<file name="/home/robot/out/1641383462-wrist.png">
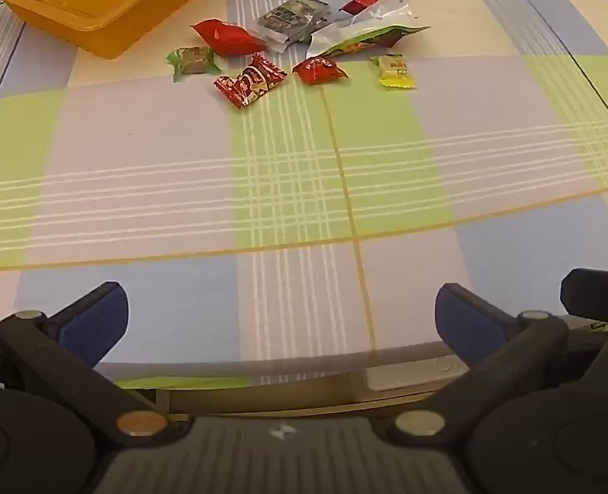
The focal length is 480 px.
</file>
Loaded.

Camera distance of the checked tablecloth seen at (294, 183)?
327 mm.

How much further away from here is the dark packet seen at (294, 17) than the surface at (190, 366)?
122 mm.

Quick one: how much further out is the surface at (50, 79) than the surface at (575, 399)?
300 mm.

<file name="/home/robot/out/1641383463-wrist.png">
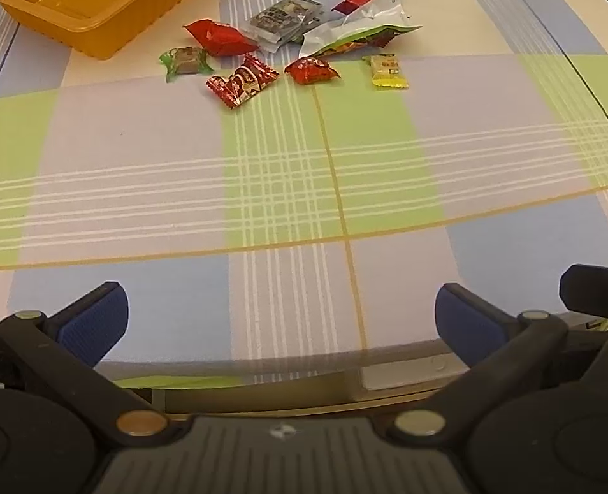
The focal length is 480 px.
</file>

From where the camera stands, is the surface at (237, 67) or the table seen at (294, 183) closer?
The table seen at (294, 183).

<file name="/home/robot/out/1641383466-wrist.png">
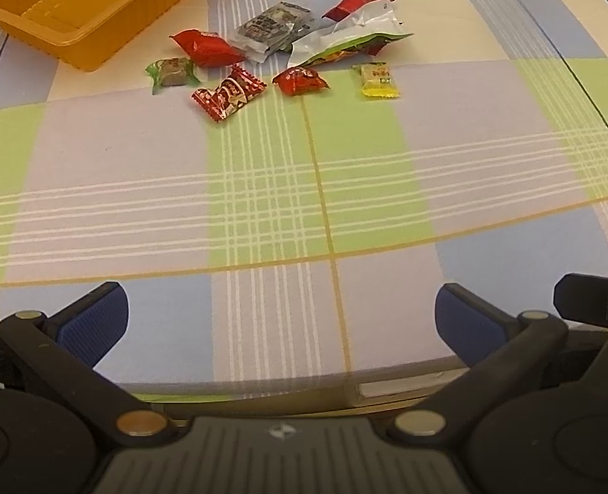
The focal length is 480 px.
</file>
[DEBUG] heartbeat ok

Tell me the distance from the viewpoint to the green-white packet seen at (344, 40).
371 mm.

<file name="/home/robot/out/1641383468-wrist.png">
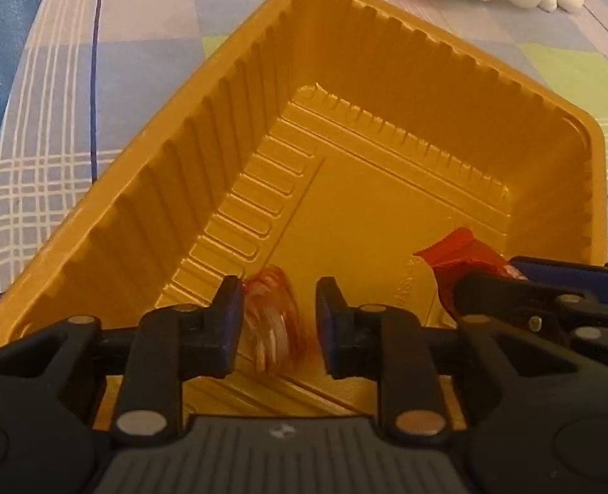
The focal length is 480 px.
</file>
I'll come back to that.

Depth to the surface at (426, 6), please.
386 mm.

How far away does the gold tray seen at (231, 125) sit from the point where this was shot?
219 mm.

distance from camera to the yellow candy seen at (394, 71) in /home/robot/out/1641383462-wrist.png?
375 mm.

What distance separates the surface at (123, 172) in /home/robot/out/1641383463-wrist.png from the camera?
322 mm.

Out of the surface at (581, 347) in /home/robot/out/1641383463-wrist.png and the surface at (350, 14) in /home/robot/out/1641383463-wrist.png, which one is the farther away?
The surface at (350, 14) in /home/robot/out/1641383463-wrist.png.

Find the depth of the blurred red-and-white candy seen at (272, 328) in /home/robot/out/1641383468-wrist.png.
199 mm.

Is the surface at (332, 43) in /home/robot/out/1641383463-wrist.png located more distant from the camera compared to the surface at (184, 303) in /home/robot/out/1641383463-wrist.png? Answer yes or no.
Yes.

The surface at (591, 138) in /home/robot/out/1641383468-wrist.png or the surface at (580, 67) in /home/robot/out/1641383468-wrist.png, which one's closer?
The surface at (591, 138) in /home/robot/out/1641383468-wrist.png.

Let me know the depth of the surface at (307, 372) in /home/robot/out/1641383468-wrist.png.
210 mm.

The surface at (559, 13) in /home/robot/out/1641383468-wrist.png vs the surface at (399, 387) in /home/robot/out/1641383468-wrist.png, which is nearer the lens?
The surface at (399, 387) in /home/robot/out/1641383468-wrist.png.

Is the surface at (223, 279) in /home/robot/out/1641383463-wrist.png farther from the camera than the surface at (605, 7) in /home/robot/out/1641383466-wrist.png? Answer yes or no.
No.

